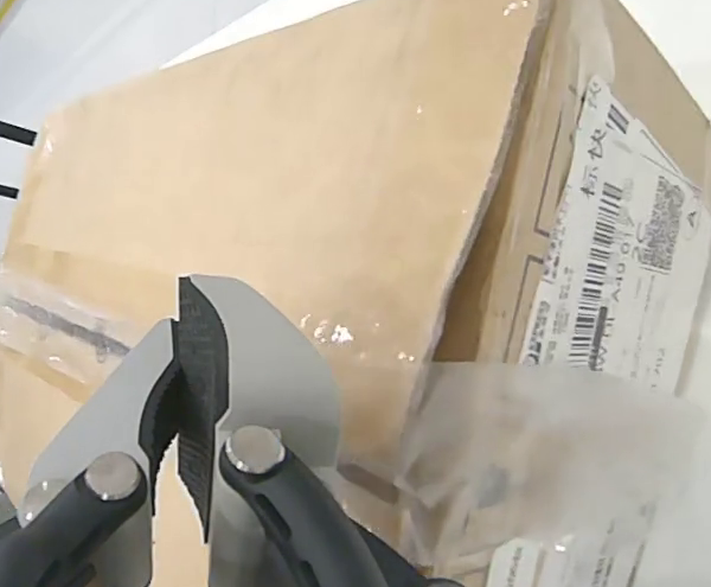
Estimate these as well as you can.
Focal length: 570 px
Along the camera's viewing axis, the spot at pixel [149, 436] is 0.086 m out.
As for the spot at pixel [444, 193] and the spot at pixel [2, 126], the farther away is the spot at pixel [2, 126].
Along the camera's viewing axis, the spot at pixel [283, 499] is 0.073 m out.
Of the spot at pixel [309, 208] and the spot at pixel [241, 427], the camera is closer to the spot at pixel [241, 427].
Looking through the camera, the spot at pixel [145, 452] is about 0.082 m away.
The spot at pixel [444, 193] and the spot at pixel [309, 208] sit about 0.030 m from each other.
